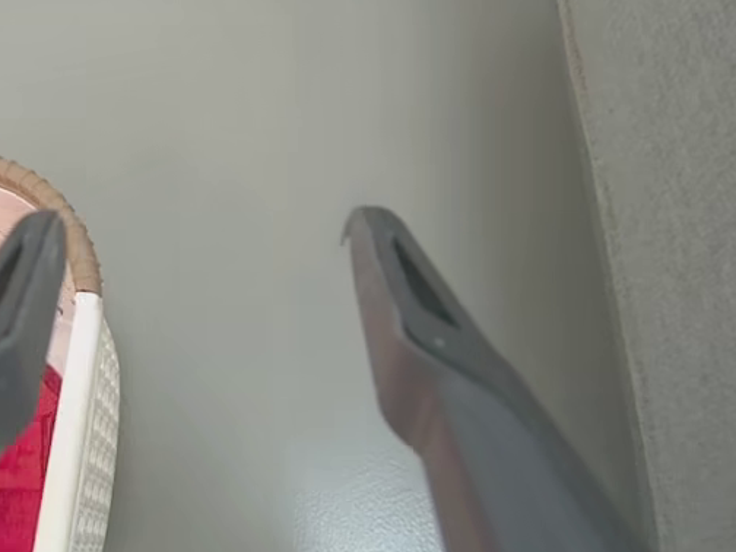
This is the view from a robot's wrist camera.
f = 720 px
Q1. Give me the range from the camera to the spot at x=336, y=243. Answer in centimetres. Number only.
A1. 39.7

Q2. What distance is the spot at x=367, y=41 from the camera at in centimetres? Number only.
A2. 44.5

Q3. From where this photo was taken, how far away is the spot at x=444, y=425 in centimetres? Number only.
A3. 8.3

Q4. am i right that the spot at x=241, y=392 is further from camera than the spot at x=0, y=348
Write 1 for yes and 0 for no.
A4. 1

Q5. Less than 10 cm from the camera: is that where the spot at x=130, y=495 is? Write 1 for yes and 0 for no.
A5. 0

Q6. Estimate how far from the lens the spot at x=211, y=286 is. Answer in centimetres. Number only.
A6. 38.3

